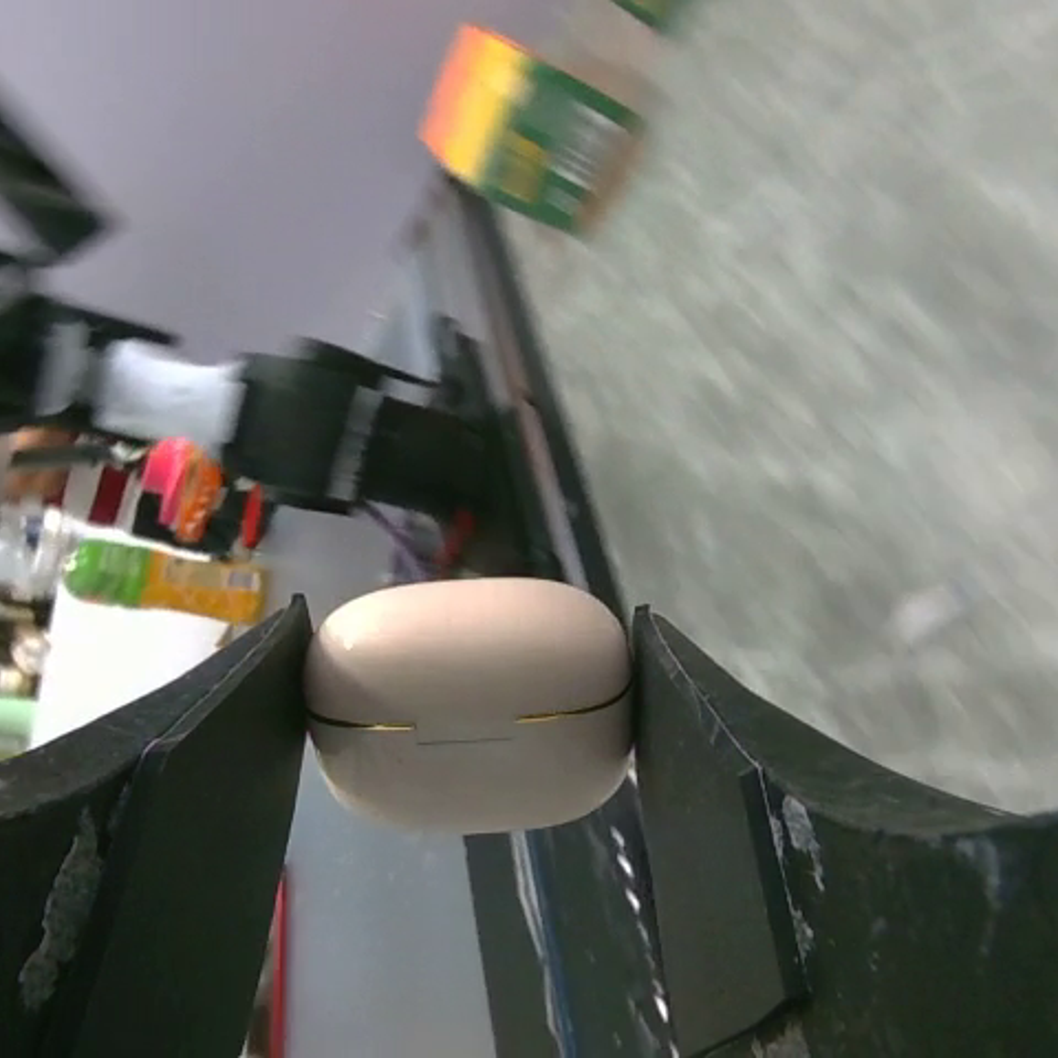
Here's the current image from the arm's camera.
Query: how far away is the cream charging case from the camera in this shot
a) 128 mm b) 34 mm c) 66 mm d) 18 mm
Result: a)
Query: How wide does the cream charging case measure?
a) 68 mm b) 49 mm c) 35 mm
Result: b)
